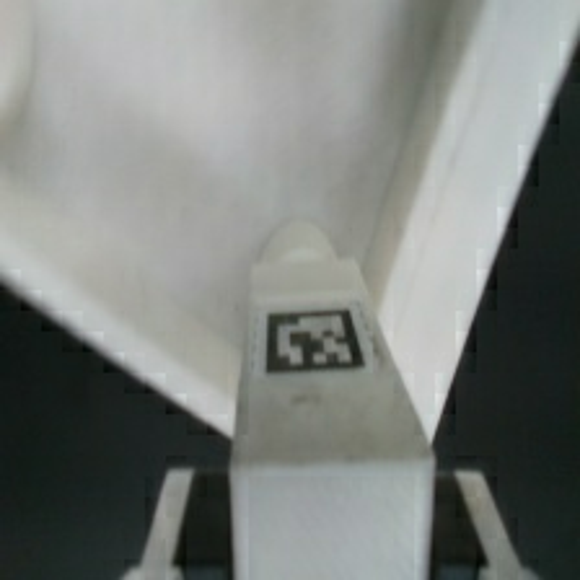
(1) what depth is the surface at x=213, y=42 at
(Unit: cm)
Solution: From the viewpoint of this photo, the surface at x=213, y=42 is 13.3 centimeters away.
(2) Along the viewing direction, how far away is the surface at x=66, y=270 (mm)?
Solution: Seen from the camera, the surface at x=66, y=270 lies at a depth of 121 millimeters.
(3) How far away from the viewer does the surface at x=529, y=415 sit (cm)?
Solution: The camera sees the surface at x=529, y=415 at a depth of 16.3 centimeters.
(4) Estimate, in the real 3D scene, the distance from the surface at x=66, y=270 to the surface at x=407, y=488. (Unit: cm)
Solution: The estimated distance from the surface at x=407, y=488 to the surface at x=66, y=270 is 10.5 centimeters.
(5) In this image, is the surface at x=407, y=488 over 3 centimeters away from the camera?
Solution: yes
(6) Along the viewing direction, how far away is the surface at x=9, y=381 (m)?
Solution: The z-distance from the camera to the surface at x=9, y=381 is 0.150 meters.
